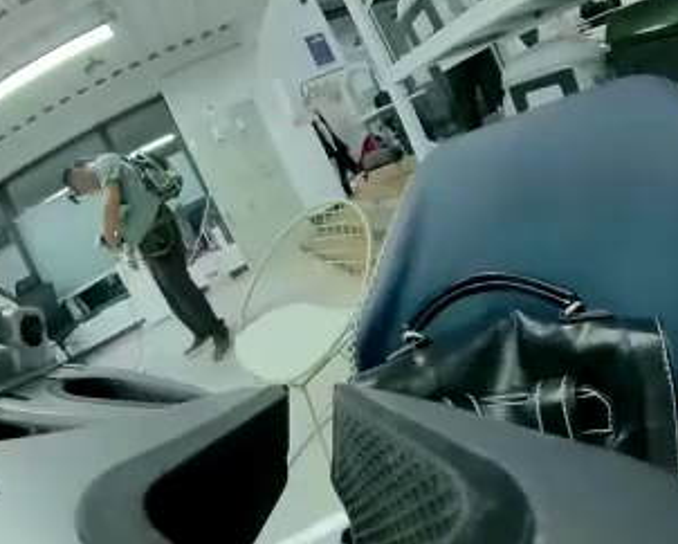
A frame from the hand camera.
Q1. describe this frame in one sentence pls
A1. A tilted wrist-camera view of a bright indoor room, with open gripper jaws in front of a black handbag against a blue surface, a pale wire-framed chair in the middle and a person wearing a backpack standing at the left.

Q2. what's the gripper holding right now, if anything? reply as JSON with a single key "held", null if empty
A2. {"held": null}

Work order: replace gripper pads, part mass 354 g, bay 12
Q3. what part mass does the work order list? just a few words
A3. 354 g

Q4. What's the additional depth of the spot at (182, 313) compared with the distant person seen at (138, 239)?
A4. 0.30 meters.

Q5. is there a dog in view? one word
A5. No

